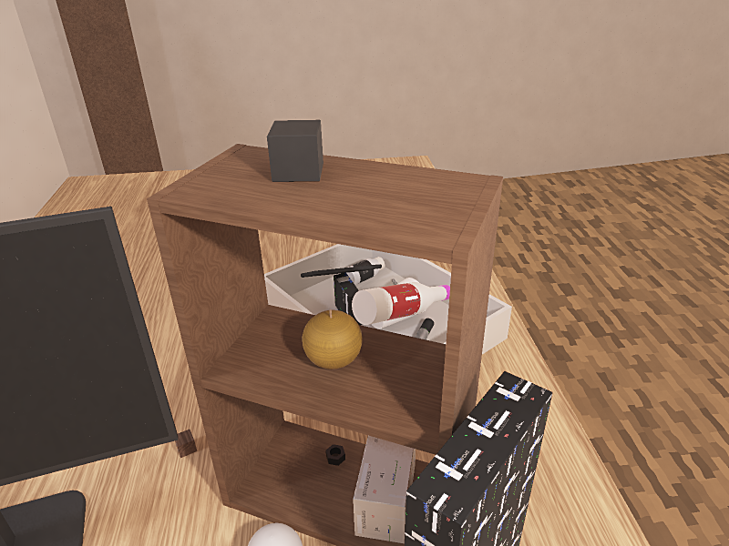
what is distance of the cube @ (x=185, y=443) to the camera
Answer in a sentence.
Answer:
The distance from the camera to the cube @ (x=185, y=443) is 84.7 cm.
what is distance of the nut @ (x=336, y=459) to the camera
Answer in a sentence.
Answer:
The distance from the camera to the nut @ (x=336, y=459) is 81.7 cm.
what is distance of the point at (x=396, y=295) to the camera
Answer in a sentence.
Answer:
The distance from the camera to the point at (x=396, y=295) is 98.1 cm.
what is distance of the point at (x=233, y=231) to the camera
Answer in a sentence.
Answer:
The distance from the camera to the point at (x=233, y=231) is 66.3 cm.
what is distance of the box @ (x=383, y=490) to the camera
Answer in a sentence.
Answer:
The distance from the camera to the box @ (x=383, y=490) is 69.7 cm.
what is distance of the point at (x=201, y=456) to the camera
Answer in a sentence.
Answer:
The distance from the camera to the point at (x=201, y=456) is 85.8 cm.
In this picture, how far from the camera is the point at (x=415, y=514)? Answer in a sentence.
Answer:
The point at (x=415, y=514) lies at roughly 48.3 cm from the camera.
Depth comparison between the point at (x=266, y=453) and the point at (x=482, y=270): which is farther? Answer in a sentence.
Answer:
Between the point at (x=266, y=453) and the point at (x=482, y=270), the more distant from the lens is the point at (x=266, y=453).
